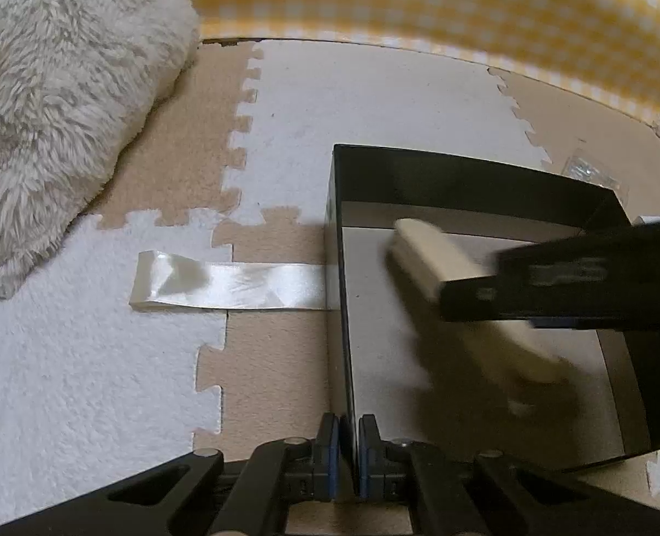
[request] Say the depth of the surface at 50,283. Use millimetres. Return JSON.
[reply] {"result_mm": 227}
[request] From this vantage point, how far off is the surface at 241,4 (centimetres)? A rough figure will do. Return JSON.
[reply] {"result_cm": 40}
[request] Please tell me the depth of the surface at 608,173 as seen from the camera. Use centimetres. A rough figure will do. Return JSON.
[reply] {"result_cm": 37}
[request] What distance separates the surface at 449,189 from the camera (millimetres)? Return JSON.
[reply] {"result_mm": 241}
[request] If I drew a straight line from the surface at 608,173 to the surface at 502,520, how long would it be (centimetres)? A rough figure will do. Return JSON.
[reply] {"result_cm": 44}
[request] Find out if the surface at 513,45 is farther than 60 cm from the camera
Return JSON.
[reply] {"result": false}
